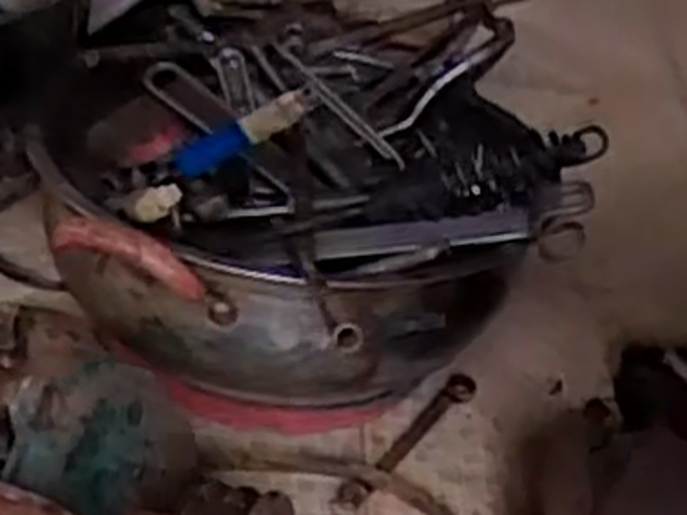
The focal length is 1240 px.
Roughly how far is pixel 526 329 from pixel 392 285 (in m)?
0.219

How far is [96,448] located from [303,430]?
24.1cm

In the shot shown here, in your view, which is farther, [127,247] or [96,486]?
[127,247]

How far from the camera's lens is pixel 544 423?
2.565 feet

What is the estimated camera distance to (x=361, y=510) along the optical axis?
0.696 metres

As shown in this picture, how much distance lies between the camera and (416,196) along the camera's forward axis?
654mm

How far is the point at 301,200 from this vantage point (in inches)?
28.83

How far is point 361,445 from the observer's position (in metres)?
0.752

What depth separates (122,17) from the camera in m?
1.048

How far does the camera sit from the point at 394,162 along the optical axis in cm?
84.5

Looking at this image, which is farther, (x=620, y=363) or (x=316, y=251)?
(x=620, y=363)

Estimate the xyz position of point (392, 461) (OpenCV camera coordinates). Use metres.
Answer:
(0.029, 0.121, 0.737)

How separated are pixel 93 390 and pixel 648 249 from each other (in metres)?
0.556

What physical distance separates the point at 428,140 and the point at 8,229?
30.9 cm

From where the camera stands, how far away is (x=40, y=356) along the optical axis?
746 mm

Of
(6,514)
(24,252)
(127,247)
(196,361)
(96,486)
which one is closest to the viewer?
(6,514)

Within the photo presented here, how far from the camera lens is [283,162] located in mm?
758

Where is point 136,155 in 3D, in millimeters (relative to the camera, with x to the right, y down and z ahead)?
(-136, -68, 813)

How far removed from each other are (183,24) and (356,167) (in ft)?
0.553

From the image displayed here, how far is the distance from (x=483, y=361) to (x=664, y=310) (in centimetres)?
17.1

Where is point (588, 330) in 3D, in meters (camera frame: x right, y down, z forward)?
(0.163, 0.050, 0.854)

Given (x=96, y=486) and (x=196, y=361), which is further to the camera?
(x=196, y=361)

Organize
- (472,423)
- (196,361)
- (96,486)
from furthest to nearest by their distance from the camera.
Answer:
(472,423)
(196,361)
(96,486)
